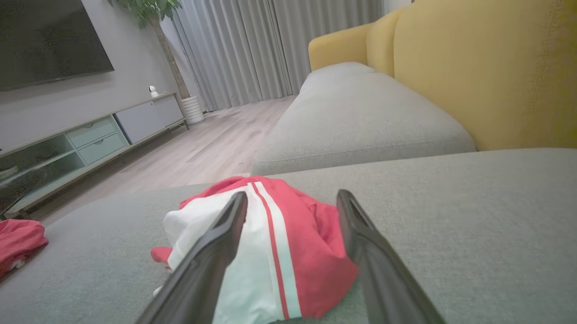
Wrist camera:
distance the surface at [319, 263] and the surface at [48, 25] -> As the crow flies, the surface at [319, 263] to the surface at [48, 25] is 294.4 cm.
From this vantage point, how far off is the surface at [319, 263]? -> In camera coordinates, the surface at [319, 263] has a depth of 15.9 cm.
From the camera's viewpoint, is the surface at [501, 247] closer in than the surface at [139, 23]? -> Yes
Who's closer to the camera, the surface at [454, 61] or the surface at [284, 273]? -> Of the surface at [454, 61] and the surface at [284, 273], the one in front from the camera's view is the surface at [284, 273].
